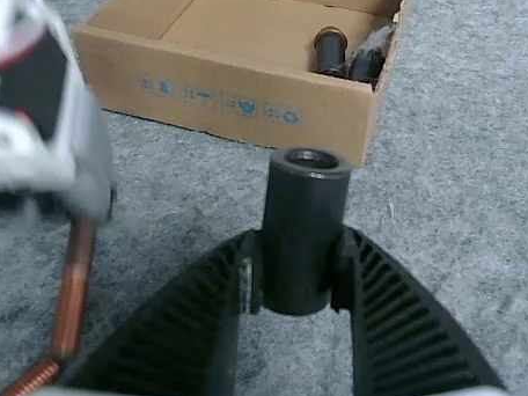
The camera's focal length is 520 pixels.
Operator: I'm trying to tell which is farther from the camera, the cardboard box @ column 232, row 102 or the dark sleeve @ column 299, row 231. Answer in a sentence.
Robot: The cardboard box, it's more distant.
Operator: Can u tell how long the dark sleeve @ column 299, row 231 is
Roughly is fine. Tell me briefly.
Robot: 4 cm.
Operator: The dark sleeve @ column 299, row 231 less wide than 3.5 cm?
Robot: Yes
